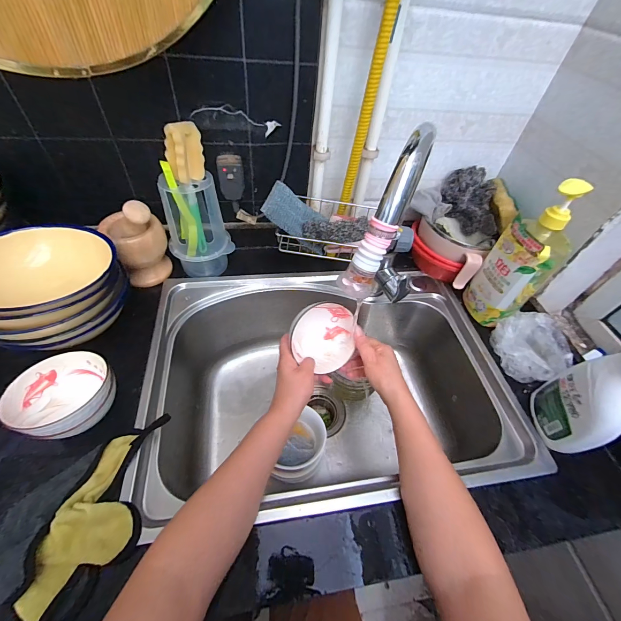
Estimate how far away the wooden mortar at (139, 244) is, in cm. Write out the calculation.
Endpoints: (122, 206), (167, 278)
Real span ≈ 15.4 cm
Span in the image = √((167 - 122)² + (278 - 206)²) = 85 px
Focal length ≈ 310 px
Distance from the camera = focal length · real span / span in the image = 310 · 15.4 / 85 = 56.2 cm
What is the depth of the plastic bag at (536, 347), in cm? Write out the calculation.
Endpoints: (514, 313), (548, 380)
Real span ≈ 13.2 cm
Span in the image = √((548 - 514)² + (380 - 313)²) = 75 px
Distance from the camera = focal length · real span / span in the image = 310 · 13.2 / 75 = 54.6 cm
